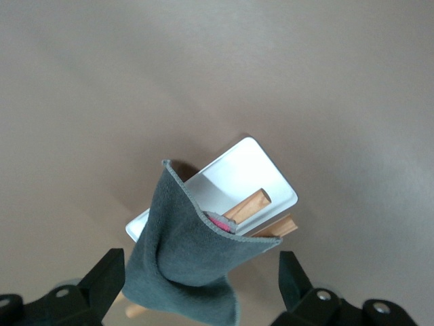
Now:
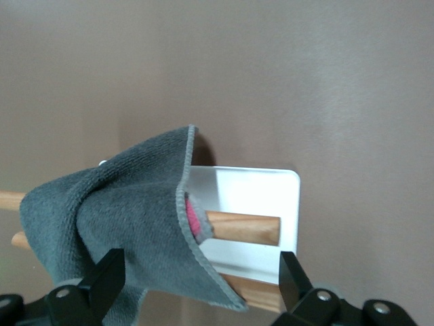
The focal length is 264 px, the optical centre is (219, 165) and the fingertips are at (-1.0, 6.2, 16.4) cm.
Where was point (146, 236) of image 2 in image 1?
[206, 251]
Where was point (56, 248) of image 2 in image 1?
[166, 296]
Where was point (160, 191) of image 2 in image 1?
[192, 224]
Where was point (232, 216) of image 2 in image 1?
[238, 207]
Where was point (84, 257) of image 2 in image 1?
[183, 287]
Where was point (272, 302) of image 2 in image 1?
[291, 226]
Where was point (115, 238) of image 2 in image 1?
[192, 266]
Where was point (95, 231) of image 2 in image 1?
[178, 272]
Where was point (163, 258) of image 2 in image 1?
[223, 253]
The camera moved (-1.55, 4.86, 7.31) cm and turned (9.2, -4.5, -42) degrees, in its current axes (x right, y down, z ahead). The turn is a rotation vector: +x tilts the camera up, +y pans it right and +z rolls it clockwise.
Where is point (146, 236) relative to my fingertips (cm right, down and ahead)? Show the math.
Same point in image 1: (206, 251)
Lens distortion: small
With the camera's turn undone = (206, 251) rotated by (-9.2, 4.5, 42) degrees = (152, 270)
Shift in y = 270 - 236 = 34 px
Pixels from centre = 270 - 165 = 105 px
Depth = (focal length · move down - pixels from centre · move ahead) / shift = (264 · 4.86 - 105 · 7.31) / 34 = (1283.04 - 767.55) / 34 = 515.49 / 34 = 15.2 cm
Right of the camera = (x - centre x) · depth / focal length = (146 - 219) · 15.2 / 264 = -4.2 cm
Down from the camera = (y - centre y) · depth / focal length = (236 - 165) · 15.2 / 264 = 4.1 cm
From the fingertips = (right, down, depth) - fingertips = (-4.2, 4.1, 15.2) - (-1.0, 6.2, 16.4) = (-3.2, -2.1, -1.2) cm
Between the fingers? no
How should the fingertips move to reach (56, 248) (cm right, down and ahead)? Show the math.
Same point in image 1: (166, 296)
Lens distortion: small
With the camera's turn undone = (166, 296) rotated by (-9.2, 4.5, 42) degrees = (90, 277)
Shift in x = 90 - 56 = 34 px
Pixels from centre = 90 - 219 = -129 px
Depth = (focal length · move right - pixels from centre · move ahead) / shift = (264 · (-1.55) - (-129) · 7.31) / 34 = (-409.2 - (-942.99)) / 34 = 533.79 / 34 = 15.7 cm
Right of the camera = (x - centre x) · depth / focal length = (56 - 219) · 15.7 / 264 = -9.7 cm
Down from the camera = (y - centre y) · depth / focal length = (248 - 165) · 15.7 / 264 = 4.9 cm
From the fingertips = (right, down, depth) - fingertips = (-9.7, 4.9, 15.7) - (-1.0, 6.2, 16.4) = (-8.7, -1.3, -0.7) cm
Between the fingers? no
